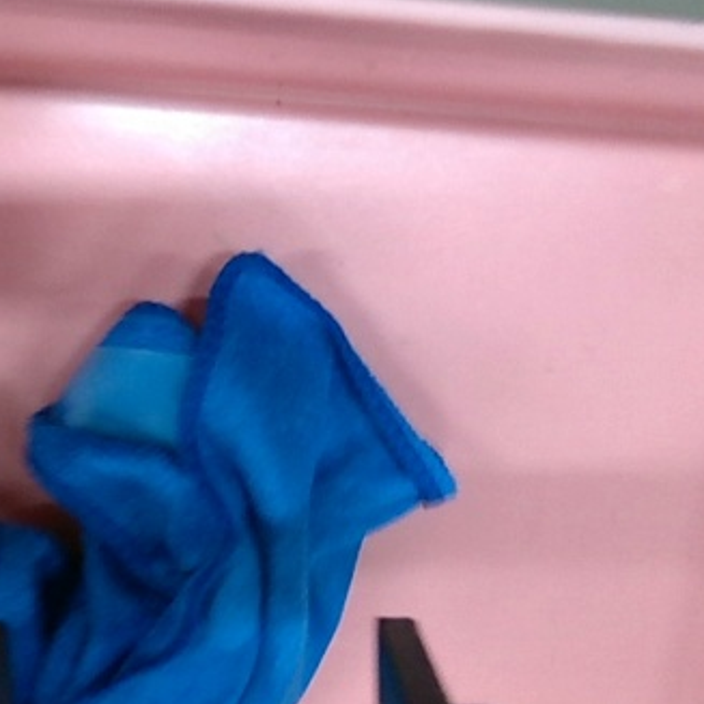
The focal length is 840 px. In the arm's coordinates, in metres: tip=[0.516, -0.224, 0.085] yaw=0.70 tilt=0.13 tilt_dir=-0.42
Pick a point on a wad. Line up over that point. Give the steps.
Wad: at (222, 517)
Where the gripper would land: (190, 522)
Gap right in the image ≈ 0.009 m
Gap up in the image ≈ 0.001 m
Image right, in the arm's axes = (cos(yaw), sin(yaw)) = (cos(0.70), sin(0.70)) = (0.765, 0.644)
Image up, in the arm's axes = (-sin(yaw), cos(yaw)) = (-0.644, 0.765)
Move = gap right · image right + gap up · image up = 0.009 · (0.765, 0.644) + 0.001 · (-0.644, 0.765) = (0.006, 0.007) m
New position = tip + move = (0.516, -0.224) + (0.006, 0.007) = (0.522, -0.217) m
Distance to move = √(0.006² + 0.007²) = 0.009 m
Lined up already (within 0.02 m)? 0.009 < 0.02, so yes
